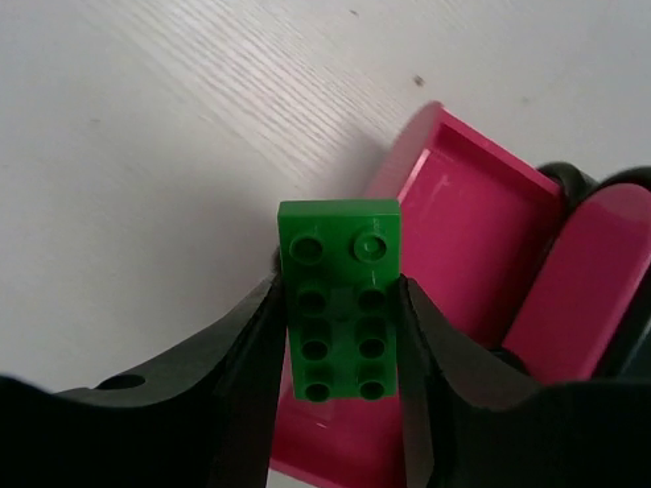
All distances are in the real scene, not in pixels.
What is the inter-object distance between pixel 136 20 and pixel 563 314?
0.856ft

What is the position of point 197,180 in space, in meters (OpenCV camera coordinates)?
(-0.074, -0.037, 0.305)

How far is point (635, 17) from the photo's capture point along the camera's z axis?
1.061 feet

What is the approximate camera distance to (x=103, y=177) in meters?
0.298

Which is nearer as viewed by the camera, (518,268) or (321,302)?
(321,302)

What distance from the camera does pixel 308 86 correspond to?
0.996 ft

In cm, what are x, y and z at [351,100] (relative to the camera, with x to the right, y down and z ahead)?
(1.6, -8.6, 30.9)

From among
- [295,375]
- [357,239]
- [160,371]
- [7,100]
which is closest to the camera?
[160,371]

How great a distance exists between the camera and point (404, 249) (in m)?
0.243

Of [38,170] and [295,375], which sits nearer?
[295,375]

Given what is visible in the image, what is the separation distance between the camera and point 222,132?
30.2 cm

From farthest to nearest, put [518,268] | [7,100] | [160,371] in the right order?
[7,100] → [518,268] → [160,371]

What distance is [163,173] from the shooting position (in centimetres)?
30.2

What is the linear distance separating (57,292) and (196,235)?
3.29 inches

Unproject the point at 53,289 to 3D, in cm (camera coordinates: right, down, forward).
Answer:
(-15.4, 2.6, 30.6)

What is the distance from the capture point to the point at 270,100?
0.302 meters

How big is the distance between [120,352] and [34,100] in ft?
0.490

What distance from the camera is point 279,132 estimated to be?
1.005 ft

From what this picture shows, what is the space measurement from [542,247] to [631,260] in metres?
0.072

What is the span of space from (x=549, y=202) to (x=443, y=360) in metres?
0.172

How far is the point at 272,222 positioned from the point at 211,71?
0.093m

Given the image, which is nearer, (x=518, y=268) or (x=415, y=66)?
(x=518, y=268)

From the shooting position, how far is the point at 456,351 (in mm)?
90
